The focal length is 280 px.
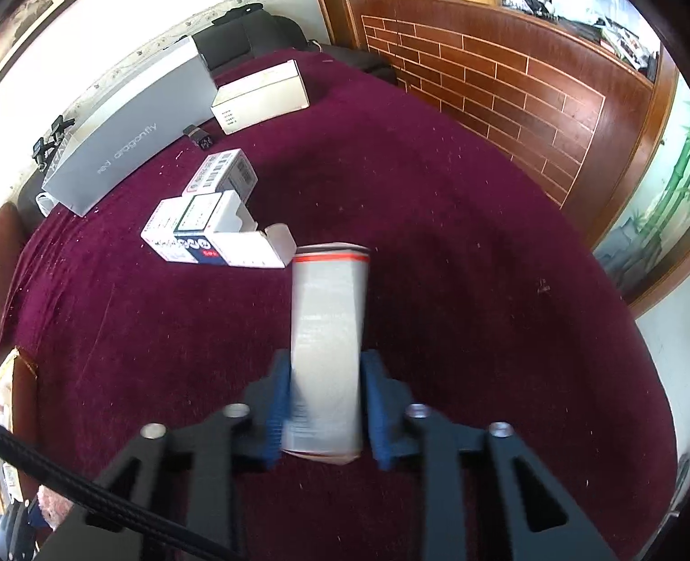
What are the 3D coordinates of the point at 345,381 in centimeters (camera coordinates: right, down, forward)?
(0.1, 3.8, 10.1)

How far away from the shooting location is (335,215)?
17.8 cm

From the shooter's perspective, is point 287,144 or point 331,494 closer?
point 331,494

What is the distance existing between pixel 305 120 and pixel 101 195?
31.8cm

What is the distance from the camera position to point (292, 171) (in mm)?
209

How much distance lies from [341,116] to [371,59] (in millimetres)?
933

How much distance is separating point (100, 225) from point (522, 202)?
0.444 metres

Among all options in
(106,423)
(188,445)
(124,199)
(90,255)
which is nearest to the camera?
(188,445)

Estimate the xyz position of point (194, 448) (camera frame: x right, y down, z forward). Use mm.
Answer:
(-43, 49, 61)

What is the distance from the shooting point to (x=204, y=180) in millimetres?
171

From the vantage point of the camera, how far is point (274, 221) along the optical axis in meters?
0.186

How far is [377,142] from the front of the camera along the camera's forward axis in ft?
0.680

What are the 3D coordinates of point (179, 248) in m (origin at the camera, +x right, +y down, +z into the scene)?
(-0.113, -0.023, 0.167)

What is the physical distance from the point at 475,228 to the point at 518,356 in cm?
7.9

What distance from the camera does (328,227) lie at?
17.4 cm

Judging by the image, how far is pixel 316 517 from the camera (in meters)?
0.096

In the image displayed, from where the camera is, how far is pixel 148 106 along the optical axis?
225mm

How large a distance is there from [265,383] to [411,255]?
10.4 centimetres

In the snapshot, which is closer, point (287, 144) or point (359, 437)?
point (359, 437)

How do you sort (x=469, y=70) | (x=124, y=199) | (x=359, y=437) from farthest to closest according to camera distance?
(x=469, y=70), (x=124, y=199), (x=359, y=437)

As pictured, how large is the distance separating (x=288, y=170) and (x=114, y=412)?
23.5 cm

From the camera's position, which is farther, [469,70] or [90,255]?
[469,70]

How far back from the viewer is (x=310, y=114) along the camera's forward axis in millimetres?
252
